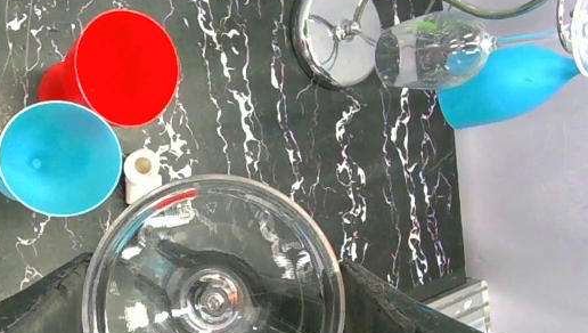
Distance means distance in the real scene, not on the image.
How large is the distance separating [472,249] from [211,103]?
54.6 centimetres

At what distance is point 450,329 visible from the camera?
0.09 m

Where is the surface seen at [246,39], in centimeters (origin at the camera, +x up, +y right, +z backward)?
(15.5, -6.0, -61.6)

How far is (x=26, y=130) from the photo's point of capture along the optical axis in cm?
34.3

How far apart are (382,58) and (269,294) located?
0.42m

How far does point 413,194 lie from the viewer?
2.617 ft

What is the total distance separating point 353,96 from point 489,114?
0.746ft

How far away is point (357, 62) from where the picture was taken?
704 millimetres

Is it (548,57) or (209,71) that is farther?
(209,71)

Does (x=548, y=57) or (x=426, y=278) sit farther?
(x=426, y=278)

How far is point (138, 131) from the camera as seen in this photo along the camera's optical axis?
0.53m

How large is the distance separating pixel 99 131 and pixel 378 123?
0.48 m

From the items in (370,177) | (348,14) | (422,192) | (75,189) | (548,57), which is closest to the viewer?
(75,189)

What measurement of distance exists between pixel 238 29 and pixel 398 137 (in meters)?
0.30

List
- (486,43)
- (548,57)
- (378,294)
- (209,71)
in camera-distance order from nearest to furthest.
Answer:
(378,294) < (486,43) < (548,57) < (209,71)

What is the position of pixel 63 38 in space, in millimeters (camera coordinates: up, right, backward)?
(130, -233, -482)

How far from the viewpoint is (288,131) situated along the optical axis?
65.2 centimetres

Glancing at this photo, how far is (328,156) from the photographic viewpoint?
69.3 cm

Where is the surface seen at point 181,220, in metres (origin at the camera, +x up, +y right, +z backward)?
(-0.015, -0.031, -0.131)

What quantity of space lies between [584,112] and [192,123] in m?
0.54

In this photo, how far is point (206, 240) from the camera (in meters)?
0.13

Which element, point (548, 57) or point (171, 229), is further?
point (548, 57)

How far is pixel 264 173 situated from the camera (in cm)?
62.9
